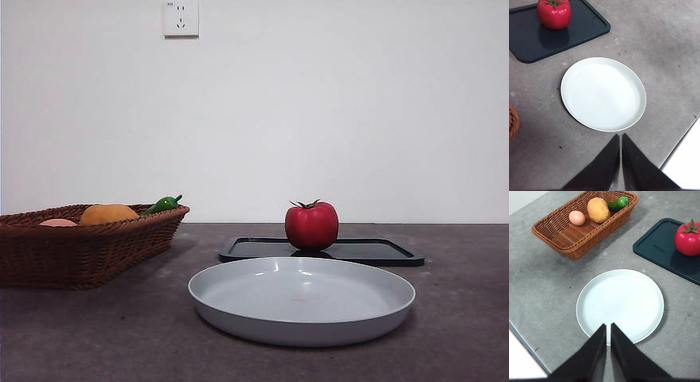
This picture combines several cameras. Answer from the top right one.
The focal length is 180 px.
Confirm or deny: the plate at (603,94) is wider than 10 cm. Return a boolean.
true
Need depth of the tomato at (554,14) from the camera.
Somewhere near 41.5 cm.
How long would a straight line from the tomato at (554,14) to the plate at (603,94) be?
Around 21.5 cm, point to point.
